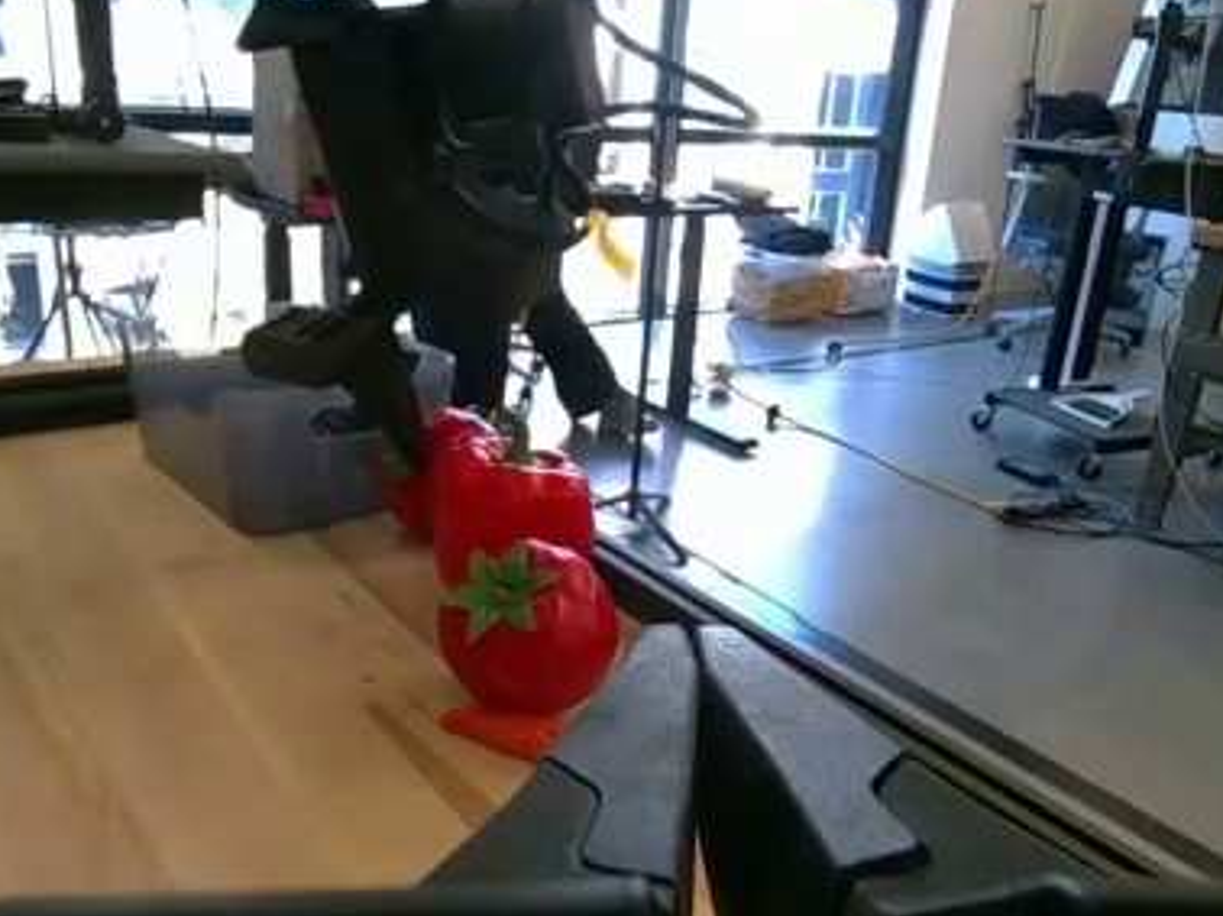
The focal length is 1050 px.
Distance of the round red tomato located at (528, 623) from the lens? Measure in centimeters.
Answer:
roughly 38.6cm
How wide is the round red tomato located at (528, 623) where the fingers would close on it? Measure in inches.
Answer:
roughly 2.7in
